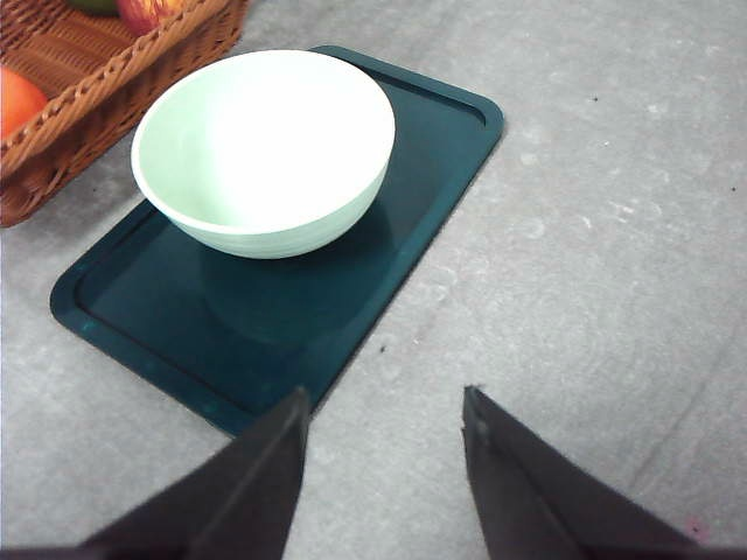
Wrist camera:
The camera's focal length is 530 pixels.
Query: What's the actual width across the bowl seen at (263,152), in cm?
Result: It's about 12 centimetres across.
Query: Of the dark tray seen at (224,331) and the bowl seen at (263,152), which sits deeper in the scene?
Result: Probably the bowl.
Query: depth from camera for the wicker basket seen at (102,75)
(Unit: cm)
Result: 30 centimetres, roughly.
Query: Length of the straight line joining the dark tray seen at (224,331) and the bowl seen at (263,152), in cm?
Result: About 11 centimetres apart.
